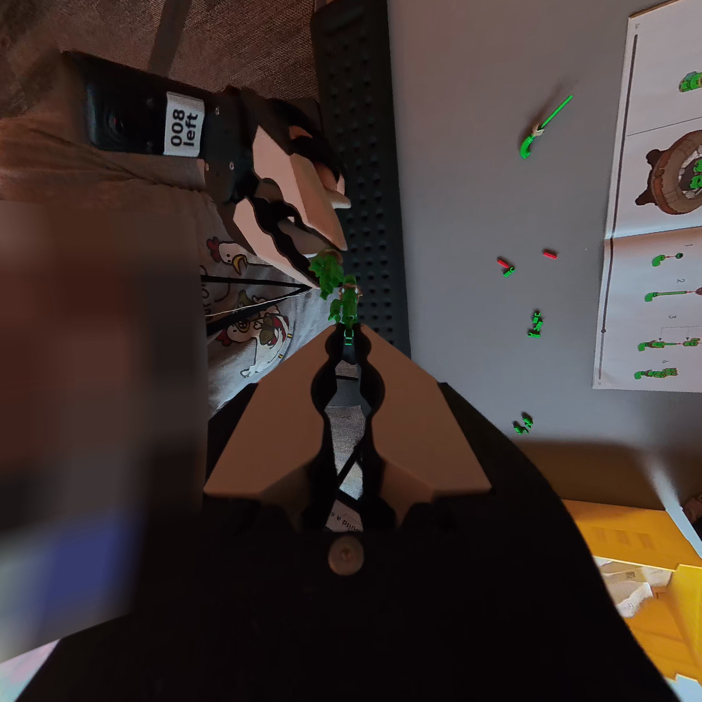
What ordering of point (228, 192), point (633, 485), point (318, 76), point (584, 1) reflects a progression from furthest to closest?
1. point (633, 485)
2. point (318, 76)
3. point (584, 1)
4. point (228, 192)

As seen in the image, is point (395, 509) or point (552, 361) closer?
point (395, 509)

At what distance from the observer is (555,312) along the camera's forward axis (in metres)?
0.388

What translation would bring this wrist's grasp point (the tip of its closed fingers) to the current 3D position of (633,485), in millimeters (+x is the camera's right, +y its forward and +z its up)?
(410, 273, -207)

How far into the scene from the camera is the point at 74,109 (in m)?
0.166

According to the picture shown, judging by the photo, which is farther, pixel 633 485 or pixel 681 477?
pixel 633 485

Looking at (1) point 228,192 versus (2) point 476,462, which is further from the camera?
(1) point 228,192

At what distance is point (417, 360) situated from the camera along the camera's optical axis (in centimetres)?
50.2

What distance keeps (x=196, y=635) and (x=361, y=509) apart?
71.1 cm

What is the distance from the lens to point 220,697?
3.7 centimetres

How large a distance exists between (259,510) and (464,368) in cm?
45.7

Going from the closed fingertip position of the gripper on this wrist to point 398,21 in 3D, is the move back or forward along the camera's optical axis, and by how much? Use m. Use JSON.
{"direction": "forward", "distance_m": 0.193}

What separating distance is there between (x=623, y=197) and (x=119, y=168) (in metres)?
0.573

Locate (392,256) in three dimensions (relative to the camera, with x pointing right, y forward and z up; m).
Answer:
(0.061, 0.433, 0.139)

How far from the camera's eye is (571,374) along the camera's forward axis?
408 millimetres

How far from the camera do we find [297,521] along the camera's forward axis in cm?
8.4

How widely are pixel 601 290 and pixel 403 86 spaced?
0.350 m

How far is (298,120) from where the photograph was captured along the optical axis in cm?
23.5

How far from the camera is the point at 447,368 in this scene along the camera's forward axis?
484mm

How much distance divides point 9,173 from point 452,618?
1.642ft

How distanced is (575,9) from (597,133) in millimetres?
113

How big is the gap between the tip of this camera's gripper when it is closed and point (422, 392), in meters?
0.071

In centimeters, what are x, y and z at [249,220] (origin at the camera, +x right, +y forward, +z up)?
(-7.3, 21.1, 9.3)

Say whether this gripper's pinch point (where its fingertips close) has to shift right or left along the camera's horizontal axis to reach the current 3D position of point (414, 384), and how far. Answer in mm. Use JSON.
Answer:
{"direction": "right", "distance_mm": 22}

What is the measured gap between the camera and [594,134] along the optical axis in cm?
31.2

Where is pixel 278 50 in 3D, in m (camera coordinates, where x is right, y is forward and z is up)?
(-0.261, 1.053, 1.073)

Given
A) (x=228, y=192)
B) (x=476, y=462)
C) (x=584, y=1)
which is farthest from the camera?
(x=584, y=1)
